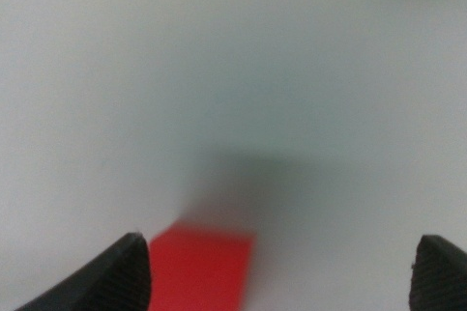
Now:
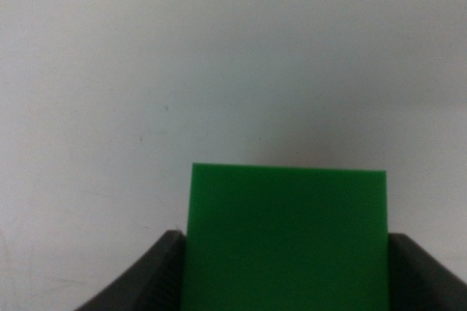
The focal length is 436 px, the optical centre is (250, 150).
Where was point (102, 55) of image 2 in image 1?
[71, 78]
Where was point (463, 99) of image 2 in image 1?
[376, 153]
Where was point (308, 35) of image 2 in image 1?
[254, 79]
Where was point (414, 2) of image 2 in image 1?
[351, 58]
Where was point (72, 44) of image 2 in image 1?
[45, 65]
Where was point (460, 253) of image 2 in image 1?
[349, 279]
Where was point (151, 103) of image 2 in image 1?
[112, 127]
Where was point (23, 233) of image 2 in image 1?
[2, 227]
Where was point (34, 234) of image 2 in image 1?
[11, 229]
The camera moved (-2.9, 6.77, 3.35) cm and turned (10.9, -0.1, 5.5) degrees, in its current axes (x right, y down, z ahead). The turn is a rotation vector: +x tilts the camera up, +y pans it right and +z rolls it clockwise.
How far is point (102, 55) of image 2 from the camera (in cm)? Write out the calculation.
In image 1: (71, 78)
Lens distortion: small
With the camera's turn undone = (71, 78) rotated by (-10.9, 0.1, -5.5) degrees = (72, 179)
Disparity in y = 179 - 55 = 124 px
Pixels from centre = 179 - 150 = 29 px
Depth = (focal length · move down - pixels from centre · move ahead) / disparity = (436 · 6.77 - 29 · 3.35) / 124 = (2951.72 - 97.15) / 124 = 2854.57 / 124 = 23.0 cm
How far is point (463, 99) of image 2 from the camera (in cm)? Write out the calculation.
In image 1: (376, 153)
Lens distortion: small
With the camera's turn undone = (376, 153) rotated by (-10.9, 0.1, -5.5) degrees = (383, 224)
Disparity in y = 224 - 99 = 125 px
Pixels from centre = 224 - 150 = 74 px
Depth = (focal length · move down - pixels from centre · move ahead) / disparity = (436 · 6.77 - 74 · 3.35) / 125 = (2951.72 - 247.9) / 125 = 2703.82 / 125 = 21.6 cm
